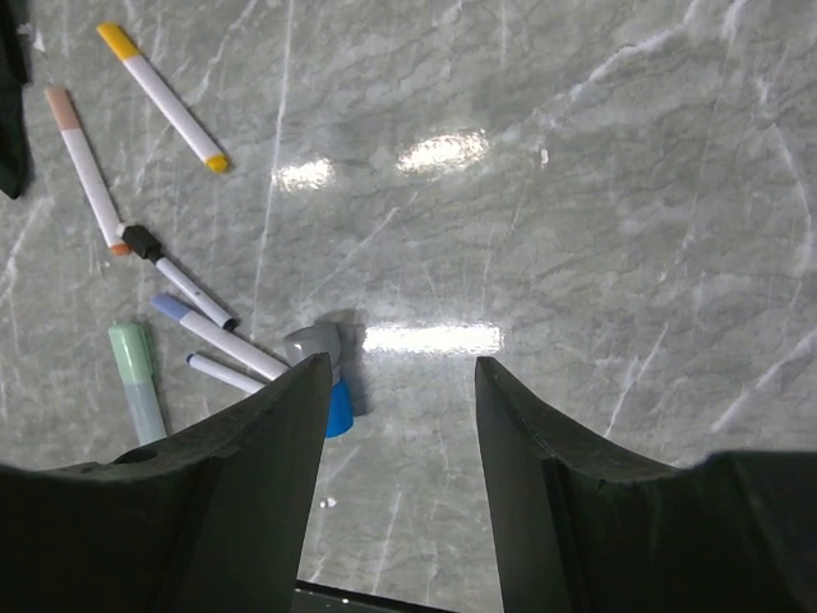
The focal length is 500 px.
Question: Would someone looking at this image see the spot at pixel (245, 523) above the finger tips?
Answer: No.

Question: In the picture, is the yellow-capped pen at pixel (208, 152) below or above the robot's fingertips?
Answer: In the picture, the yellow-capped pen at pixel (208, 152) is above the robot's fingertips.

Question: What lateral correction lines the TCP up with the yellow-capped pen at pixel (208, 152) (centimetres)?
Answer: Approximately 12.5 centimetres left.

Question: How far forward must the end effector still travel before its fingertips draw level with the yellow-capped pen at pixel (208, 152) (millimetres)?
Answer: 186 millimetres in the pointing direction.

